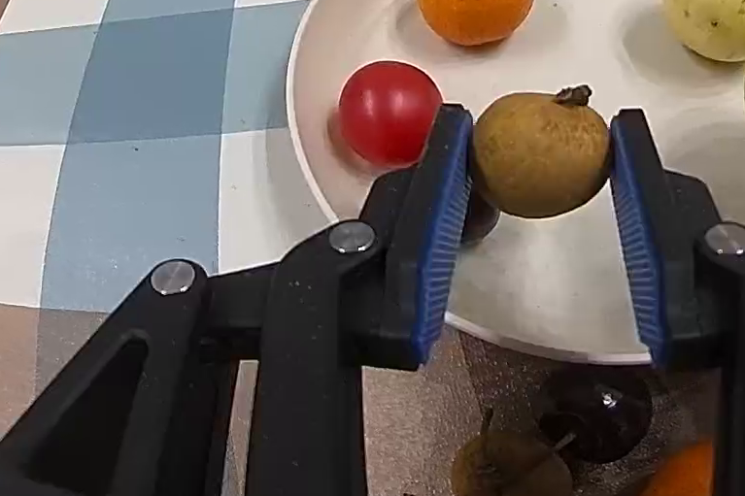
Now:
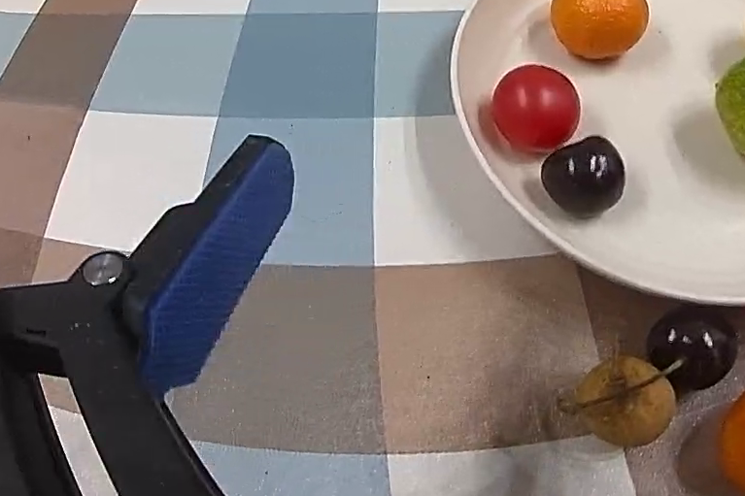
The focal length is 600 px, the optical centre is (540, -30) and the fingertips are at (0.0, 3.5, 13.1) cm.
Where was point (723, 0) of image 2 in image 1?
out of view
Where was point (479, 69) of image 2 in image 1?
[328, 69]
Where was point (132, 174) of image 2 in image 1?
out of view
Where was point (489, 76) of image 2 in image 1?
[338, 76]
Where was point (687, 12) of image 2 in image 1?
out of view
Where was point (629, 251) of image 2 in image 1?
[503, 295]
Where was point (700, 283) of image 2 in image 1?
[598, 336]
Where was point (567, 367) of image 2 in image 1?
[443, 446]
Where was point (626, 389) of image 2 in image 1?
[502, 476]
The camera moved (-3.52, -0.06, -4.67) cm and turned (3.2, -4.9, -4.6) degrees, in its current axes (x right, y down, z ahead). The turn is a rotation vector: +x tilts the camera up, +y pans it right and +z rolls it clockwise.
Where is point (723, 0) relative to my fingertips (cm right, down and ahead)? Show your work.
In image 1: out of view, so can't triangulate
Depth ≈ 32.8 cm
Right of the camera ≈ 10.3 cm
Down from the camera ≈ 1.7 cm
From the fingertips = (right, down, depth) - fingertips = (10.3, 1.7, 32.8) - (0.0, 3.5, 13.1) = (10.3, -1.8, 19.7) cm
If I closed now, would that point be between the fingertips? no
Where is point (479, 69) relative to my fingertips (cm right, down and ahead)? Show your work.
In image 1: (328, 69)
Lens distortion: too large to triangulate
Depth ≈ 26.1 cm
Right of the camera = (x - centre x) * depth / focal length = (479 - 540) * 26.1 / 600 = -2.7 cm
Down from the camera = (y - centre y) * depth / focal length = (69 - (-30)) * 26.1 / 600 = 4.3 cm
From the fingertips = (right, down, depth) - fingertips = (-2.7, 4.3, 26.1) - (0.0, 3.5, 13.1) = (-2.7, 0.8, 13.0) cm
If I closed now, would that point be between the fingertips? no
